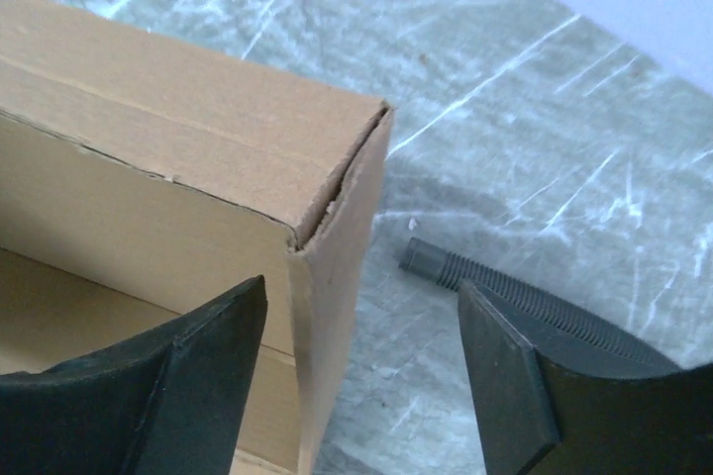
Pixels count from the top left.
Q1. Say whether the box seen at <168, 168> is less than 1in from the pincer tips.
1: No 2: Yes
A1. 1

